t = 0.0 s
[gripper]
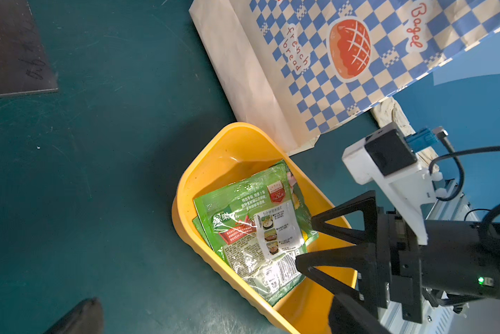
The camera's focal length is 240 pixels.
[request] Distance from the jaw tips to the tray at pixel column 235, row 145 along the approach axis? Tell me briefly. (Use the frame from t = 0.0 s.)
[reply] I'd say 9.3 in.
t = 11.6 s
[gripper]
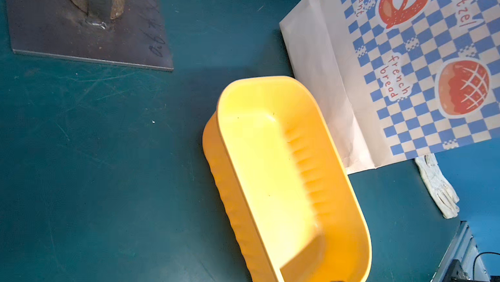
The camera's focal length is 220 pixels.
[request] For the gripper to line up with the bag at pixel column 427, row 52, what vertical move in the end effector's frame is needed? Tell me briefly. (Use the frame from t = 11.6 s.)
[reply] 2.9 in up relative to the gripper axis.
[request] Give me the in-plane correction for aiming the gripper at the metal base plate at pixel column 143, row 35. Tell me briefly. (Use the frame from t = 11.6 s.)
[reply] Correction is 3.8 in left and 3.6 in up.
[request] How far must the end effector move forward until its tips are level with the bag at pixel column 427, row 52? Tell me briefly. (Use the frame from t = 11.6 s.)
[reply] 8.3 in from the fingertips.
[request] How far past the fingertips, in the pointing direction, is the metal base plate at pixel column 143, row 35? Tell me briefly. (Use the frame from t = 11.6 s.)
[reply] Around 8.3 in forward.
